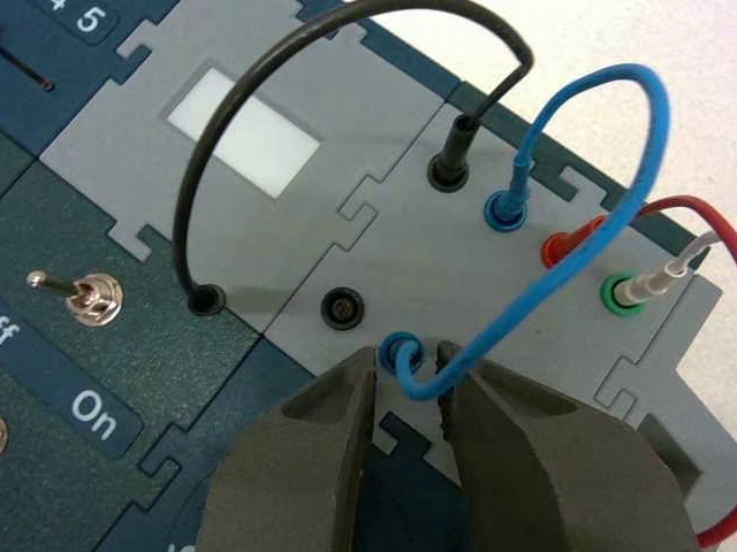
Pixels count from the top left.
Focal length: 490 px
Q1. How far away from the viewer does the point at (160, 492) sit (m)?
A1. 0.148

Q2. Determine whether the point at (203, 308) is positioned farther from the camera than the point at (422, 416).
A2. no

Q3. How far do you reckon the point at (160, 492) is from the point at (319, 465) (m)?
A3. 0.100

